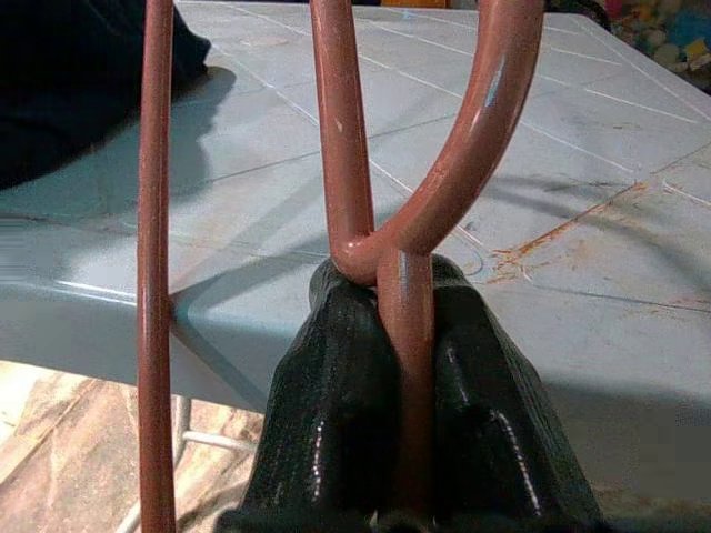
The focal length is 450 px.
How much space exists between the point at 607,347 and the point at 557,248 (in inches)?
2.05

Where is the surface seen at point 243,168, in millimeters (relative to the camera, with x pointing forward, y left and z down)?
(211, 52, -43)

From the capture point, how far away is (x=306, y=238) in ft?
0.525

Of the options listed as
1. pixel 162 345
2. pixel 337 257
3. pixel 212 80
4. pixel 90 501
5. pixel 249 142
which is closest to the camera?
pixel 337 257

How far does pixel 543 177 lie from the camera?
0.219m

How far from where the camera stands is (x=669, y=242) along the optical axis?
0.174m

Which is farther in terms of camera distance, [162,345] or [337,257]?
[162,345]

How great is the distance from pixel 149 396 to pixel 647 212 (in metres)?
0.204

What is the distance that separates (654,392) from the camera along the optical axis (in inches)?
4.35

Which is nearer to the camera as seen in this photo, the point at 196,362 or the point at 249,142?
the point at 196,362

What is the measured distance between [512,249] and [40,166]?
7.48 inches

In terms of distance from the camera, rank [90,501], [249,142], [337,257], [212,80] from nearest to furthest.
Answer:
[337,257], [249,142], [212,80], [90,501]

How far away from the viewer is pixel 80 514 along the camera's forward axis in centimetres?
77.4

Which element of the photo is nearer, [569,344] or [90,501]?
[569,344]

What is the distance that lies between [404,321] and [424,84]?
33.5cm

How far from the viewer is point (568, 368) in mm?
115

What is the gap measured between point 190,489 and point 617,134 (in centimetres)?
84.3

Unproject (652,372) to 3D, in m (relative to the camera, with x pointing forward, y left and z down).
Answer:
(0.113, -0.074, 0.028)

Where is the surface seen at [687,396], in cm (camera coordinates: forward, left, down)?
(10.9, -7.9, 3.3)

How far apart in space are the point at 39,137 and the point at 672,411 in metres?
0.237

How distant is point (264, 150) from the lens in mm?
230

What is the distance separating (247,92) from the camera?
0.315m

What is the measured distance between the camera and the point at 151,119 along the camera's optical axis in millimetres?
141
